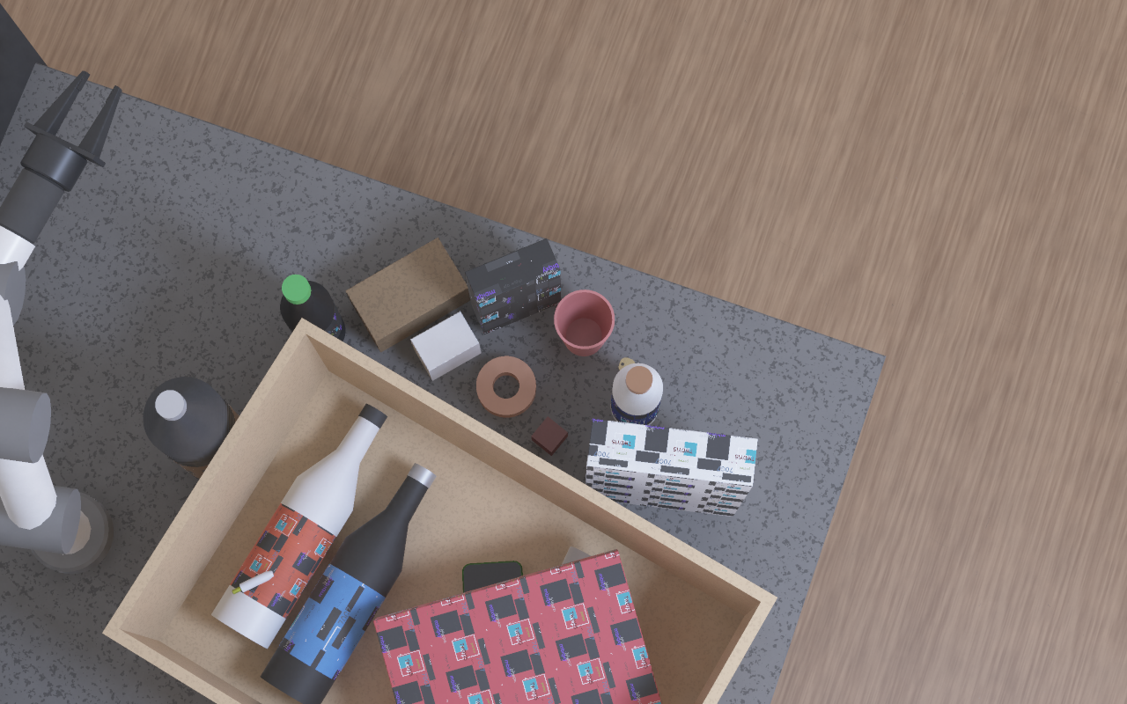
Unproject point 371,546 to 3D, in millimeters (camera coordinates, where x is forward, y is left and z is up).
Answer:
(2349, 219, -223)

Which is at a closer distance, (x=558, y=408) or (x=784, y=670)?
(x=558, y=408)

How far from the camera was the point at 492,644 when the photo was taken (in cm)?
228.2

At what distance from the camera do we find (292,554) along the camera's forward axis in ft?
7.699

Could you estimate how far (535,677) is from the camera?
2.280m

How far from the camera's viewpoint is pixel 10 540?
2.235 meters

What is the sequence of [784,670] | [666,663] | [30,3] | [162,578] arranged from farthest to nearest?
[30,3] → [784,670] → [666,663] → [162,578]

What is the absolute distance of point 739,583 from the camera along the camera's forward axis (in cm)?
219.6

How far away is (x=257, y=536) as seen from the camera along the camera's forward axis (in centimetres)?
242.5

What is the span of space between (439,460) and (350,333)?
0.625 ft

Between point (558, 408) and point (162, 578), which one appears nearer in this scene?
point (162, 578)

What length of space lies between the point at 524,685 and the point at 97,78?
4.881 ft

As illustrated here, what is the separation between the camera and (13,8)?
333.2 cm

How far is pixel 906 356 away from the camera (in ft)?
10.537

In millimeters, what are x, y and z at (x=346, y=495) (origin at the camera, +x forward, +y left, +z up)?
(2375, 251, -165)

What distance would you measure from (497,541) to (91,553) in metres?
0.473

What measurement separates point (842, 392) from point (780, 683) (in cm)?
79.5

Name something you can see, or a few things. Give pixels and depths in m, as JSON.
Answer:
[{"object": "box", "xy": [445, 346], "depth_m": 2.410}]
